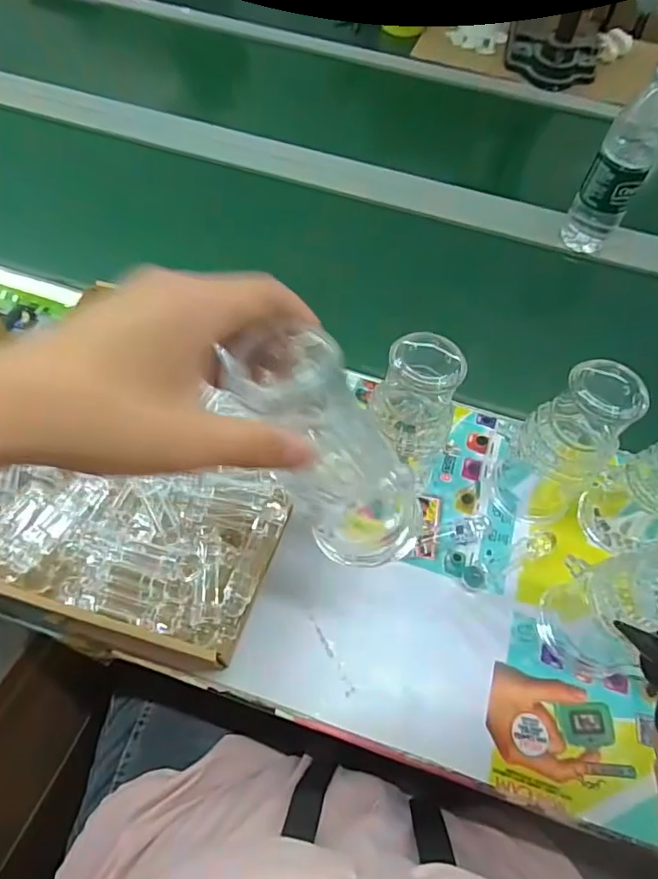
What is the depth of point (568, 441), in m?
0.416
